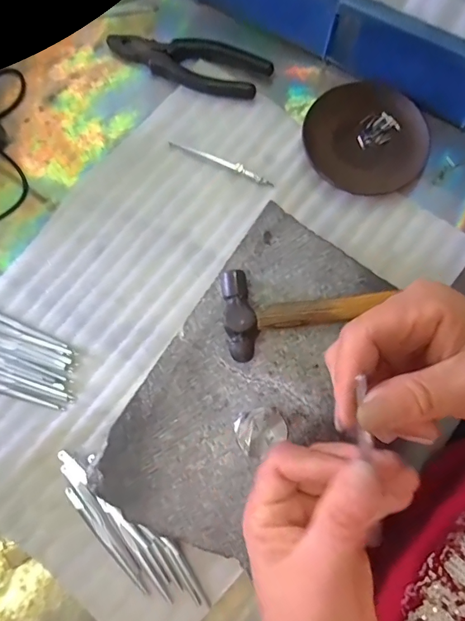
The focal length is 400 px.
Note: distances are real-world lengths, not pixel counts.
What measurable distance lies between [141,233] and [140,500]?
225mm

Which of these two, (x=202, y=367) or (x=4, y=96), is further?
(x=4, y=96)

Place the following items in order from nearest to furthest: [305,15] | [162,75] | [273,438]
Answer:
[273,438]
[305,15]
[162,75]

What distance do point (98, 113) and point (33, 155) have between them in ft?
0.25

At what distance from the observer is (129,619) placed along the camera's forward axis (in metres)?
0.31

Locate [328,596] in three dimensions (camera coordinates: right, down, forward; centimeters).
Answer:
(4.4, 13.2, 18.3)

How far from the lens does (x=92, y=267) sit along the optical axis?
1.185 feet

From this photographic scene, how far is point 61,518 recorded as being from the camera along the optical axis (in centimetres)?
31.8

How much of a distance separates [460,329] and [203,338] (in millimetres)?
169

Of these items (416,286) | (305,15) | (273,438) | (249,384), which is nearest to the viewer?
(416,286)

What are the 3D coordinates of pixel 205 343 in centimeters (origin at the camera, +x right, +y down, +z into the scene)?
(-2.0, 2.4, 29.2)

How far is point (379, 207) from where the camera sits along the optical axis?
37.1 centimetres

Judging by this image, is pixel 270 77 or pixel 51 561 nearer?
pixel 51 561

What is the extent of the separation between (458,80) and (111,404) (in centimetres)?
41.0

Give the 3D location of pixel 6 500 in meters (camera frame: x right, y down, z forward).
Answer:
(-0.181, 0.153, 0.318)

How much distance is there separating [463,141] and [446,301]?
0.28m

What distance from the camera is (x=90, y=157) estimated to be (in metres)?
0.39

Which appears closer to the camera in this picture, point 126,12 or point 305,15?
point 305,15

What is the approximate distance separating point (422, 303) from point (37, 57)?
45.3 centimetres

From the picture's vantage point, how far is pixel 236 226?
14.60 inches

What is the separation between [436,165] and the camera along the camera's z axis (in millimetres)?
385

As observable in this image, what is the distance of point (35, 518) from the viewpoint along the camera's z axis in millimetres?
318

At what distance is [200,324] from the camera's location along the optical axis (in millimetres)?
295
